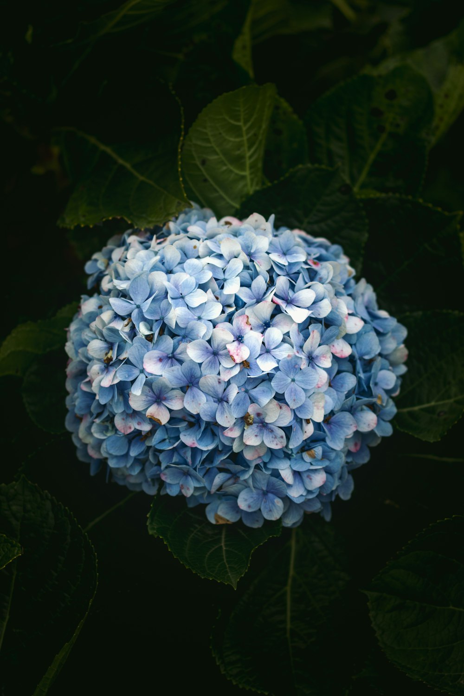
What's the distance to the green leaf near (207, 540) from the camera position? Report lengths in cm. 43.0 centimeters
